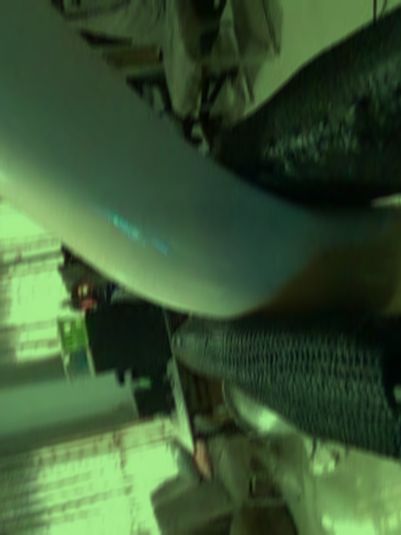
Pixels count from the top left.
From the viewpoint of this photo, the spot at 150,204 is 7 cm away.
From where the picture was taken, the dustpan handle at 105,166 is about 7 cm away.
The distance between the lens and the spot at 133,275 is 8 cm.
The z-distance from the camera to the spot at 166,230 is 7 cm.
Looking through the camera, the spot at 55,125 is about 7 cm away.
